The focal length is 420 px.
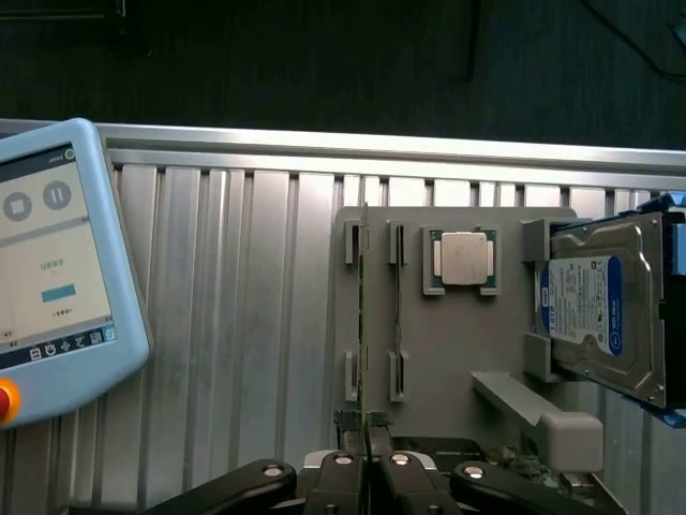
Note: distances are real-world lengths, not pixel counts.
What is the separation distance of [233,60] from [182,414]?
1.154 metres

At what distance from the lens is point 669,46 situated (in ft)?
4.193

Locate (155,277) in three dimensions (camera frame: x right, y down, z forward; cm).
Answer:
(-16.4, 1.3, 37.1)

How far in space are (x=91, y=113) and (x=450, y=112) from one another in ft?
3.464

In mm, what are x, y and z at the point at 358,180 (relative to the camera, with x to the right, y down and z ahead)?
(14, -72, 373)

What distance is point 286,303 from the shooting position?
36.9cm

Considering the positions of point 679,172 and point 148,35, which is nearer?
point 679,172

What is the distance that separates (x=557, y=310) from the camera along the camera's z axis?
0.313 metres

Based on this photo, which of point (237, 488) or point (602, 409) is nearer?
point (237, 488)

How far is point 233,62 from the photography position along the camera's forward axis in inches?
48.85

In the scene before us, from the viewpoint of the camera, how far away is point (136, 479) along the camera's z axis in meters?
0.365

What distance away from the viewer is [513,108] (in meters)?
1.248

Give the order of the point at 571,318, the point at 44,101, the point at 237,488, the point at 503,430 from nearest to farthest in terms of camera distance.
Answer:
the point at 237,488
the point at 571,318
the point at 503,430
the point at 44,101

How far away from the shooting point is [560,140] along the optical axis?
4.084ft

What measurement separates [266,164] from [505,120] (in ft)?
3.554

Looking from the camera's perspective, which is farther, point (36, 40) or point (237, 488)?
point (36, 40)

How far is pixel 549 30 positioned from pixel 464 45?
0.268 m

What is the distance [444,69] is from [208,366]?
1.184m

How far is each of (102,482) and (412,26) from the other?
1335mm

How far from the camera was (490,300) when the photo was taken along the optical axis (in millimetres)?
359

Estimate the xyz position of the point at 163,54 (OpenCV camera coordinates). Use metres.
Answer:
(-0.530, -0.618, 1.241)

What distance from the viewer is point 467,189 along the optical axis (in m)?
0.372

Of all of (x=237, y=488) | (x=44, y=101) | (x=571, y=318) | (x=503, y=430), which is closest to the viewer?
(x=237, y=488)
